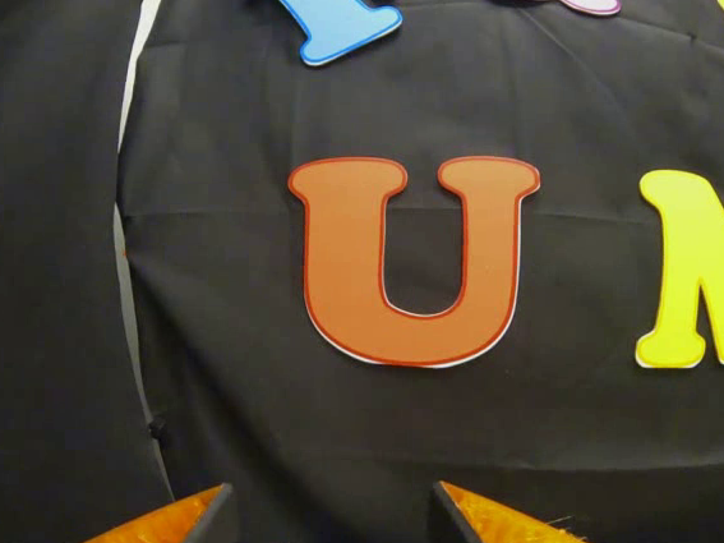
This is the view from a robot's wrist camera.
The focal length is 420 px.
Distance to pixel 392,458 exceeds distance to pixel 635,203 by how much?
About 76 mm.
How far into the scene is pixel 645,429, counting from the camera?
About 406 mm.
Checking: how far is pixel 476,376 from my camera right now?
About 469 mm.
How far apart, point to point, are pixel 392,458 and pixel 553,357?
About 260 mm.
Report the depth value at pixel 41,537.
About 345 mm.
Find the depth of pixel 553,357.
About 448 mm.
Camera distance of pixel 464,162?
About 479 mm.
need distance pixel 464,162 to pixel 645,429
About 462 mm.
